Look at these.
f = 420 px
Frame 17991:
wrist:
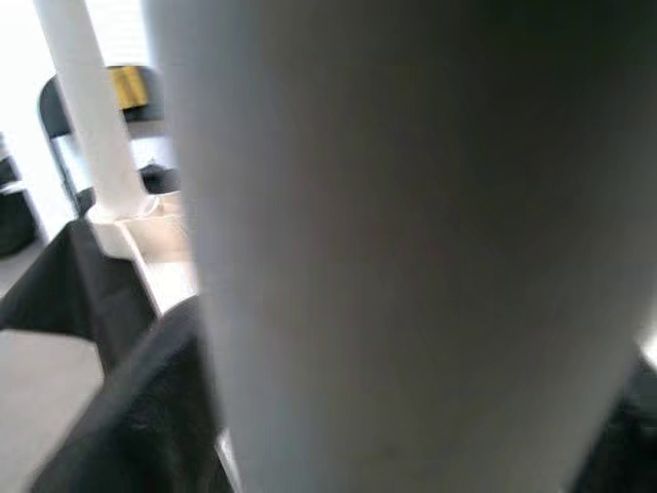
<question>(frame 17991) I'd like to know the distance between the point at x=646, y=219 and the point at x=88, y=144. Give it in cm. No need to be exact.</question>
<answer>37 cm</answer>
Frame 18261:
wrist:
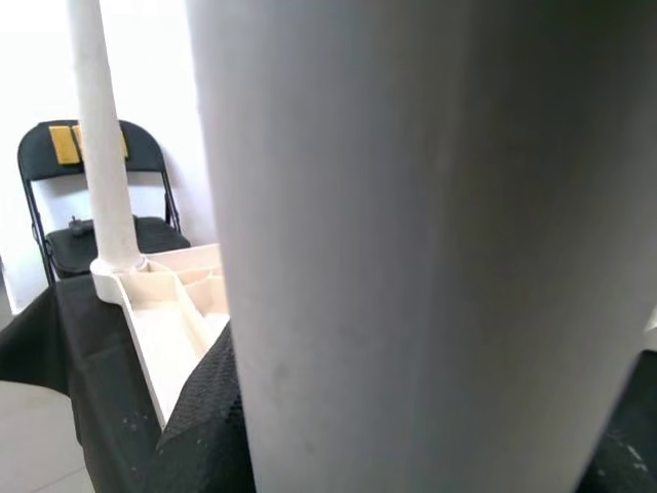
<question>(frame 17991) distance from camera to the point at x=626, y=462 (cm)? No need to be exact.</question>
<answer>6 cm</answer>
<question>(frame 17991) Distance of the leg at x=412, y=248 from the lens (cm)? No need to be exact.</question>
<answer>5 cm</answer>
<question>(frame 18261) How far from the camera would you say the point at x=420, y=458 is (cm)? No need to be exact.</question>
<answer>6 cm</answer>
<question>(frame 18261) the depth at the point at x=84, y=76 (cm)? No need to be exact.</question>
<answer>39 cm</answer>
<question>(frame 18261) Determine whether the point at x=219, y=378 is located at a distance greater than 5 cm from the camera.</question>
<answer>yes</answer>
